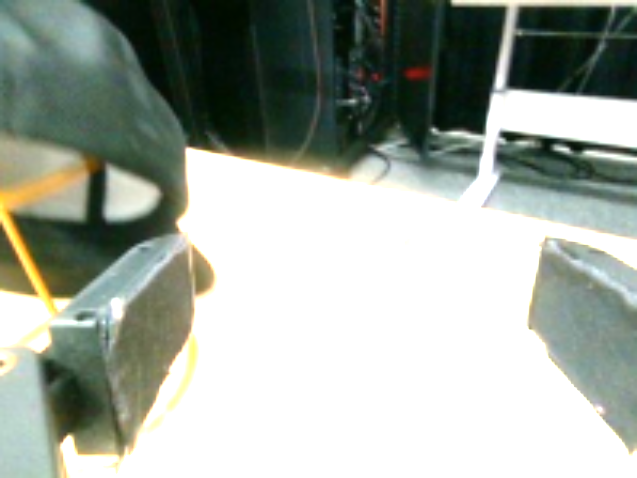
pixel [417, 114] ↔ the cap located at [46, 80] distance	1714 millimetres
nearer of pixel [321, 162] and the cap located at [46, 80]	the cap located at [46, 80]
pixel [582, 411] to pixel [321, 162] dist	1442 millimetres
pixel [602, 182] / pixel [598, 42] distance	532 millimetres
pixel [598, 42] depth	1478 millimetres
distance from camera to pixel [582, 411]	270 millimetres
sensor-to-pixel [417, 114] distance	1751 millimetres
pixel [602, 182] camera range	1711 millimetres
